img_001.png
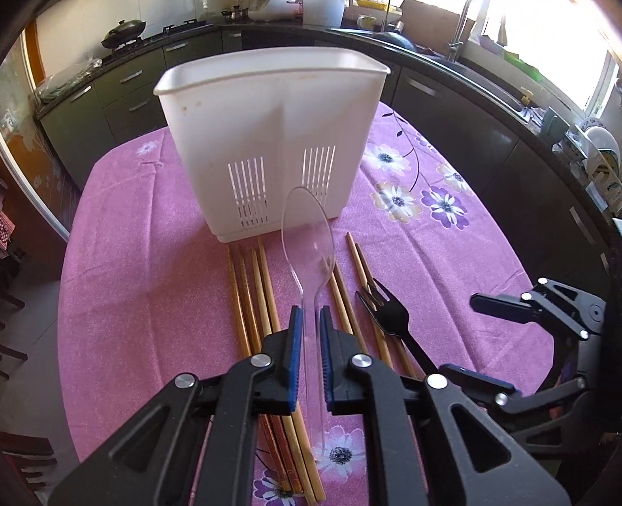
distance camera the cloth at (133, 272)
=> Approximately 20 centimeters.
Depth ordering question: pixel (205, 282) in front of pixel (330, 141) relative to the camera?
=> No.
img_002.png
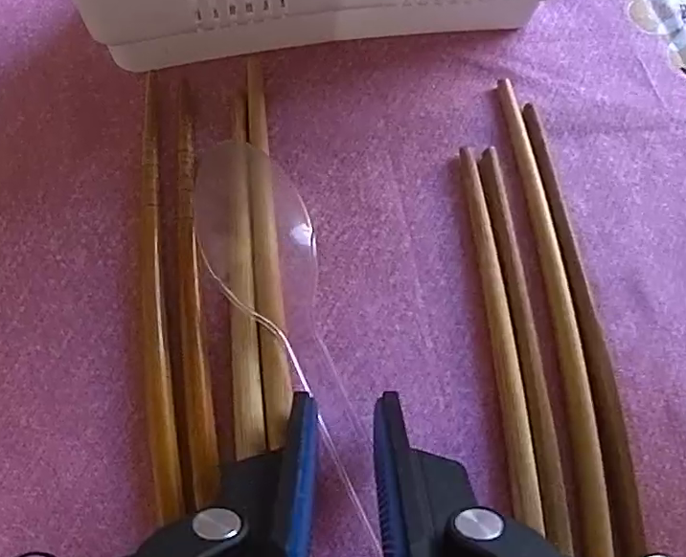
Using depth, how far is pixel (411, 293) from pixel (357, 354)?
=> Best guess: 2 centimeters.
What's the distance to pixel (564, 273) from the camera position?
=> It's about 15 centimeters away.
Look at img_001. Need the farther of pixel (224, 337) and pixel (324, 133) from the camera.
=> I think pixel (224, 337).
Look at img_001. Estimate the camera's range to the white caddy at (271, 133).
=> It's 14 centimeters away.
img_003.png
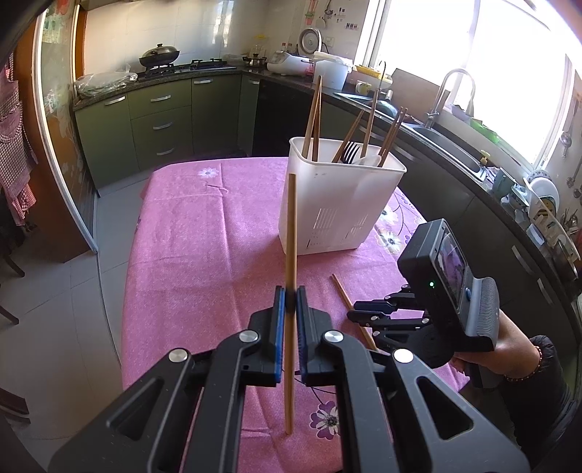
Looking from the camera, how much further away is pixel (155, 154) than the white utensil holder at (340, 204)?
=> It's 115 centimeters farther away.
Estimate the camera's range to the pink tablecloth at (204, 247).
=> Around 31 centimeters.
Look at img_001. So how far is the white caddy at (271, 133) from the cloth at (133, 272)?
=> Somewhere around 20 centimeters.
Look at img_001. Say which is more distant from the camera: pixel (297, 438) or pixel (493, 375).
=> The more distant is pixel (493, 375).
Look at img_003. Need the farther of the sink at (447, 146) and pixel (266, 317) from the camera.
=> The more distant is the sink at (447, 146).
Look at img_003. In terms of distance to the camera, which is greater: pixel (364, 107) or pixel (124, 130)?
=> My answer is pixel (124, 130).
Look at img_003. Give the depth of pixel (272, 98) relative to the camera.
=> It's roughly 122 centimeters from the lens.
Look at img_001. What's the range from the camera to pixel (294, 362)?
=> I'd say 8 centimeters.
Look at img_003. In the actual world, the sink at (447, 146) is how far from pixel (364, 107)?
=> Estimated: 50 centimeters.
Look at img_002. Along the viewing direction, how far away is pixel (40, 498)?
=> That's 13 centimeters.
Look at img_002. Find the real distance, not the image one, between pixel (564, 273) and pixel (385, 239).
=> That's roughly 5 centimeters.
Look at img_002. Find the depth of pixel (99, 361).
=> It's about 14 centimeters away.
